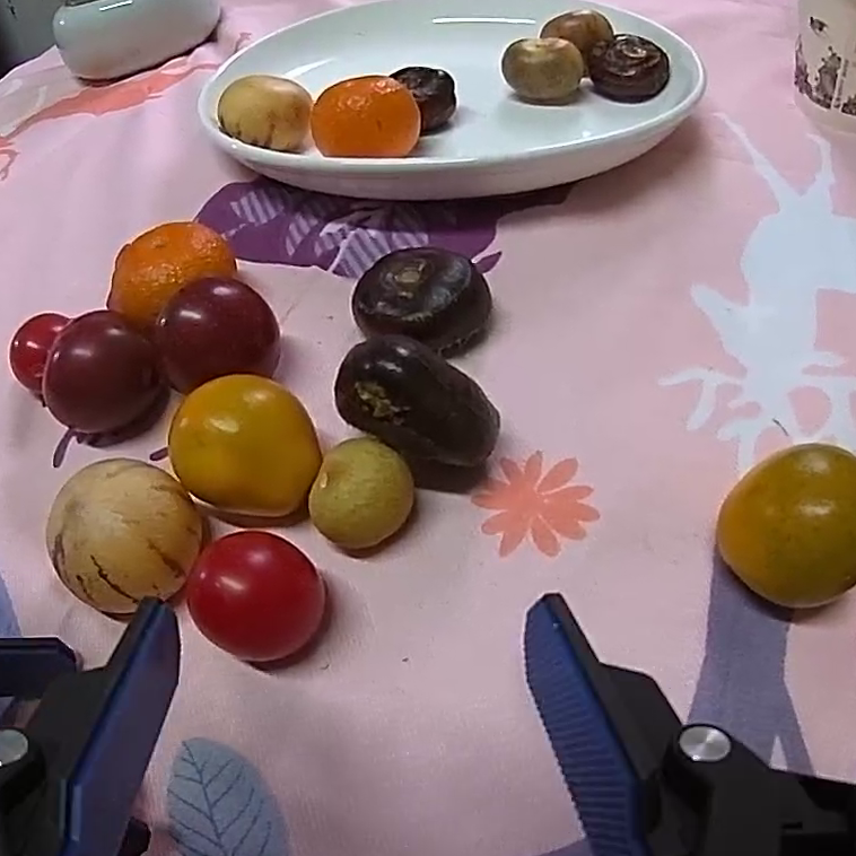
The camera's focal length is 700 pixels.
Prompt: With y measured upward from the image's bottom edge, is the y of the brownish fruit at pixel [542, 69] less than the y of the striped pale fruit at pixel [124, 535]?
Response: no

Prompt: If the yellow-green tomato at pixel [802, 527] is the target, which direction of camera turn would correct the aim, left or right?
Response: right

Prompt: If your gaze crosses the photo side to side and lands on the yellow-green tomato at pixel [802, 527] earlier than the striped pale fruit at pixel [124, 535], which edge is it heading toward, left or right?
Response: left

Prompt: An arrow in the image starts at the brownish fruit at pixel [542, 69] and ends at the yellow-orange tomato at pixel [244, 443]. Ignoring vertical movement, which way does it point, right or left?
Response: left

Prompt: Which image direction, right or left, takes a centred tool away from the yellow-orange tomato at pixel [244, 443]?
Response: right

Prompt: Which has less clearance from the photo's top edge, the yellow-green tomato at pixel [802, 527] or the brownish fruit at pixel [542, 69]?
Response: the brownish fruit

